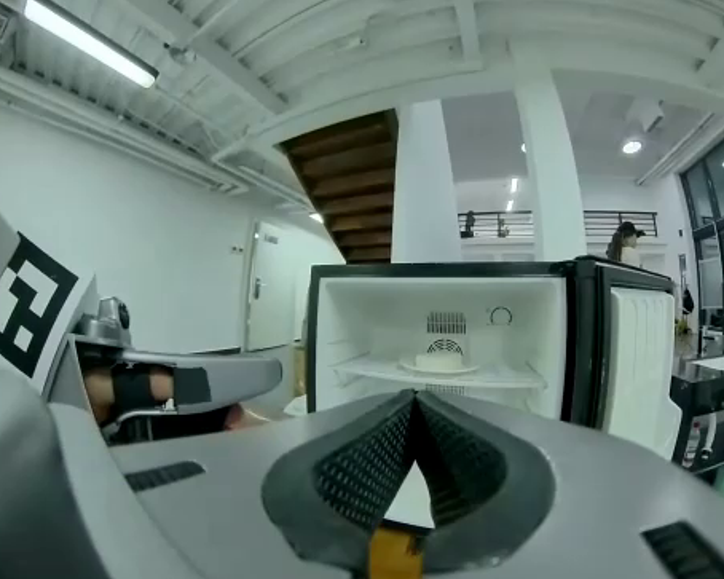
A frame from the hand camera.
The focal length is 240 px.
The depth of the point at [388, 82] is 8 feet.
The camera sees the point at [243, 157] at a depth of 15 feet.
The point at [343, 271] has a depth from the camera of 2 feet.
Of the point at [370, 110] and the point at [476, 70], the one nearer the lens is the point at [476, 70].
